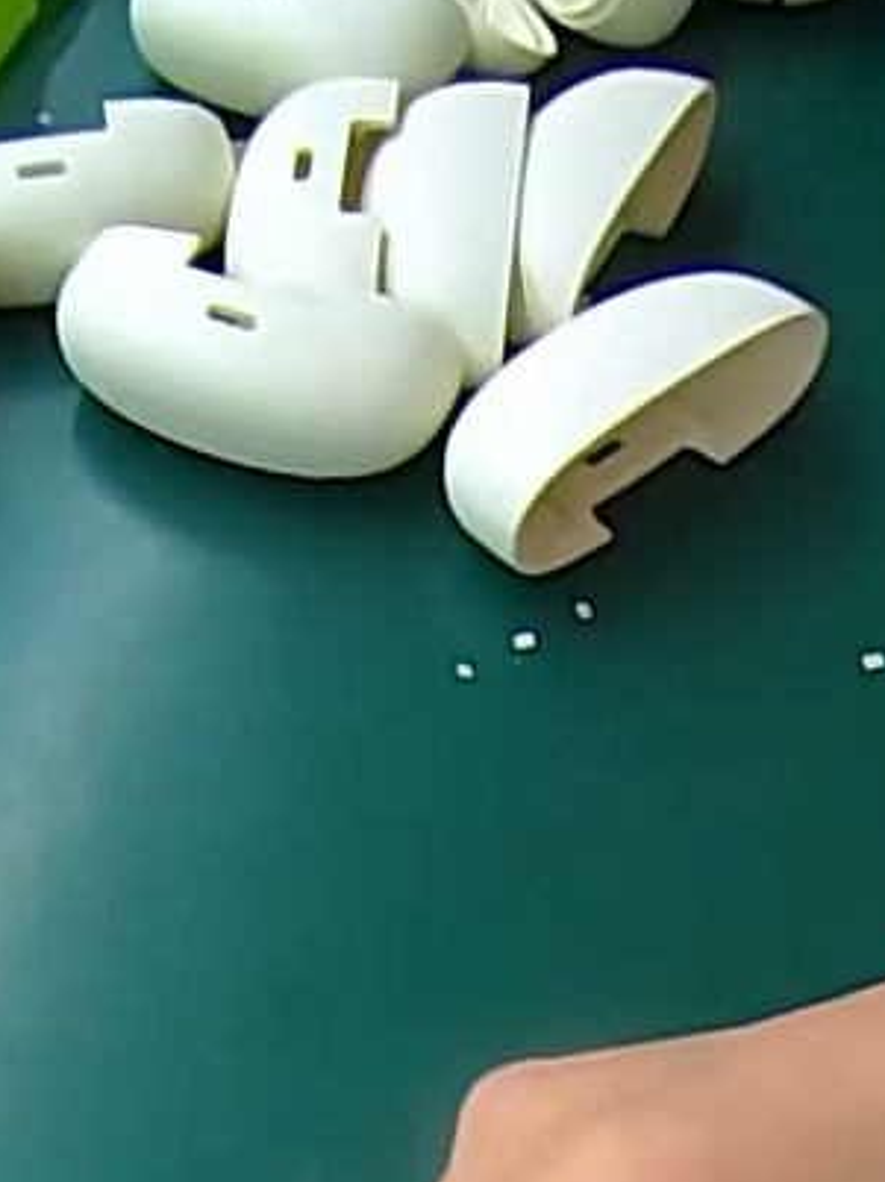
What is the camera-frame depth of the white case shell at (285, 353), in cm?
28.1
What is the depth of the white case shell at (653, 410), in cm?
27.5
